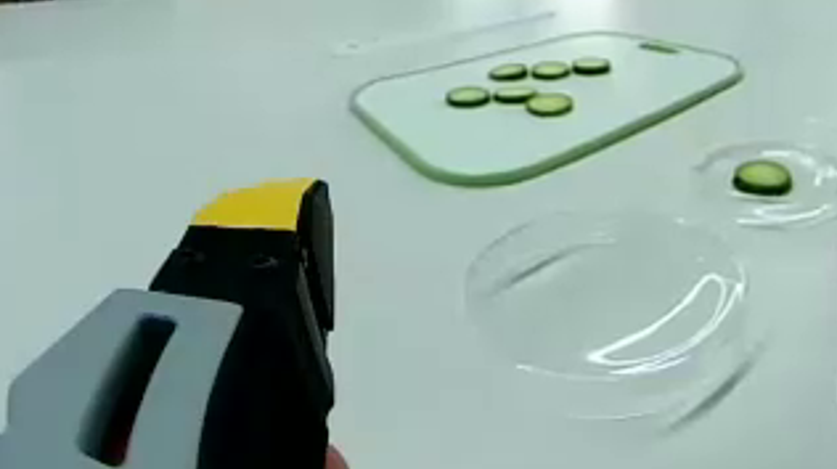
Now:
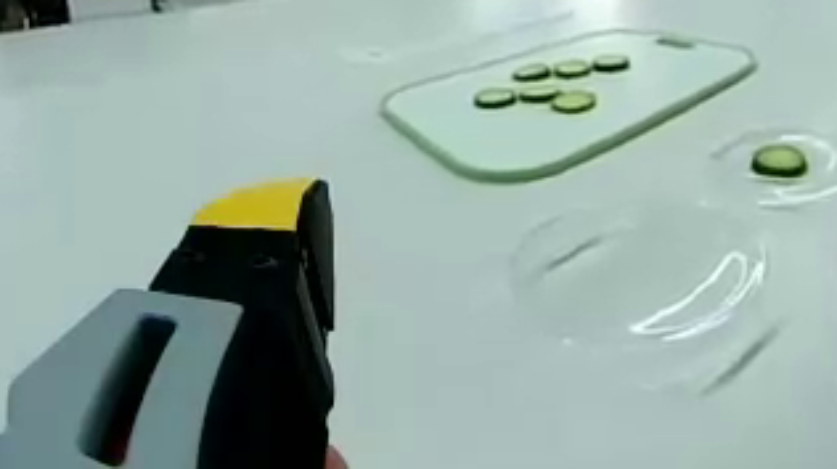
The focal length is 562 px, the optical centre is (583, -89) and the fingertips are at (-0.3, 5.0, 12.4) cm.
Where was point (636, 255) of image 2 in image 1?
[608, 271]
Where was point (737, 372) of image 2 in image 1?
[711, 405]
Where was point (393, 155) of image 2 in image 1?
[362, 151]
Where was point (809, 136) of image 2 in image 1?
[794, 152]
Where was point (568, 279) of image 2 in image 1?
[530, 295]
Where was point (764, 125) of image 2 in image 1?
[748, 139]
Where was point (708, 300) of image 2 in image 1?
[682, 326]
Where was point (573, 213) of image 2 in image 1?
[543, 222]
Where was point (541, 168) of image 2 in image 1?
[513, 172]
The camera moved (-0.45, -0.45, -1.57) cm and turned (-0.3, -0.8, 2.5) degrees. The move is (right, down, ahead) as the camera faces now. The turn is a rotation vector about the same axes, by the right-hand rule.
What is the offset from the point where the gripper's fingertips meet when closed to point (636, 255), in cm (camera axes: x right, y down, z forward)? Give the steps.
Match in image 1: (608, 271)
Lens distortion: too large to triangulate
Estimated depth ≈ 21.6 cm
Right of the camera ≈ 2.3 cm
Down from the camera ≈ 15.3 cm
From the fingertips = (right, down, depth) - fingertips = (2.3, 15.3, 21.6) - (-0.3, 5.0, 12.4) = (2.6, 10.3, 9.2) cm
Between the fingers? no
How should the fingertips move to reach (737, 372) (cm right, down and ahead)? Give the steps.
Match in image 1: (711, 405)
Lens distortion: too large to triangulate
Estimated depth ≈ 13.6 cm
Right of the camera ≈ 5.2 cm
Down from the camera ≈ 15.5 cm
From the fingertips = (right, down, depth) - fingertips = (5.2, 15.5, 13.6) - (-0.3, 5.0, 12.4) = (5.5, 10.5, 1.2) cm
Between the fingers? no
